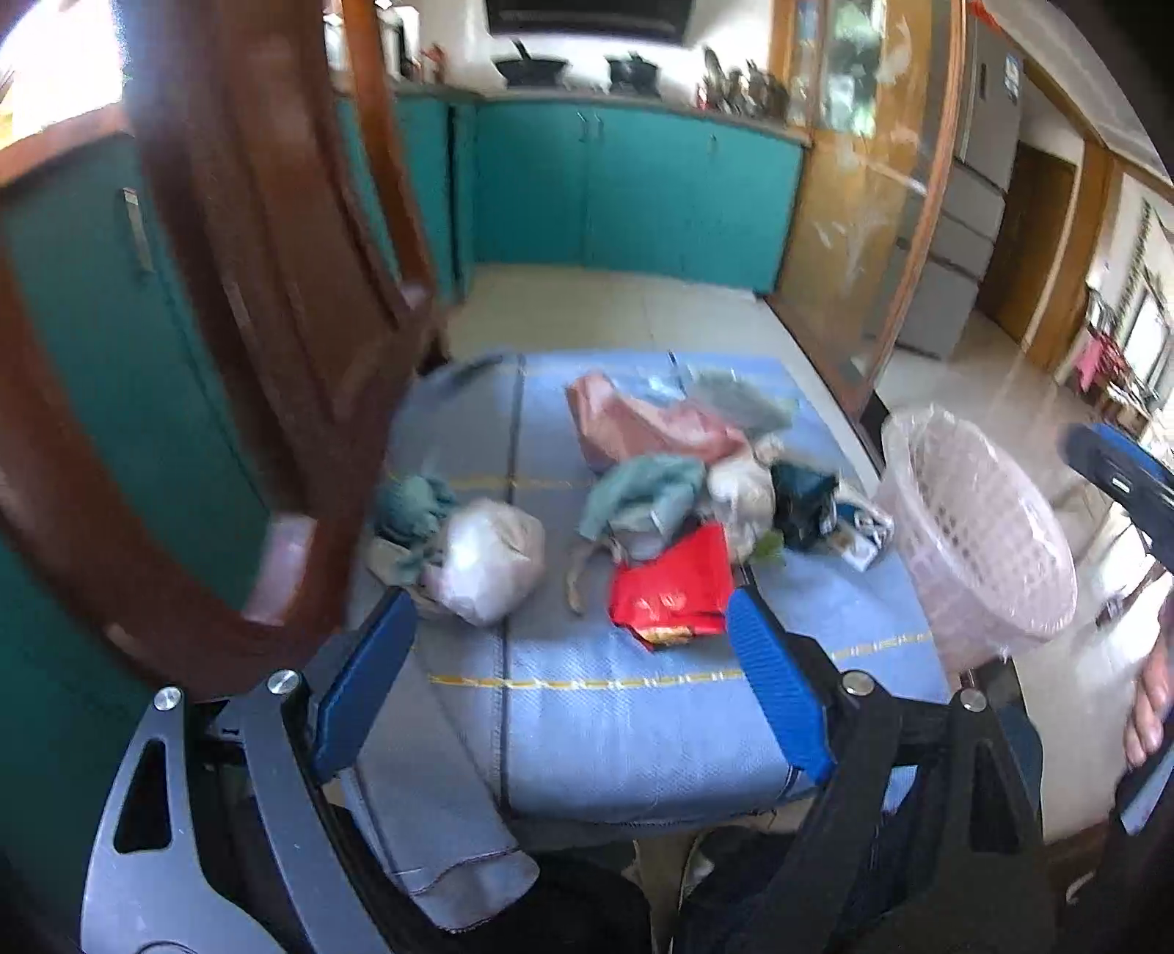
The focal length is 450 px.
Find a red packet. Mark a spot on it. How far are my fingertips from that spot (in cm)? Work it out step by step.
Where the fingertips would meet: pixel (569, 589), depth ≈ 13.1 cm
Red packet: pixel (672, 588), depth ≈ 21.5 cm
Forward = object depth − fingertip depth = 21.5 − 13.1 = 8.4 cm
Right of the fingertips ≈ 5.1 cm
Down from the fingertips ≈ 2.3 cm
Straight-line distance = √(forward² + right² + down²) = √(8.4² + 5.1² + 2.3²) = 10.1 cm
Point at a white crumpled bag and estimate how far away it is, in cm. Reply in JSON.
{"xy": [485, 558], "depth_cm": 20.7}
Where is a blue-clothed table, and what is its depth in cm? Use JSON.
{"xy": [624, 705], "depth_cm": 21.8}
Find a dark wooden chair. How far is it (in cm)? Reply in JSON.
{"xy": [243, 331], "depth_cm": 13.7}
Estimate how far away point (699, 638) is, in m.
0.25
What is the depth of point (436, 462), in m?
0.34
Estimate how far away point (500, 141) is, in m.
1.32
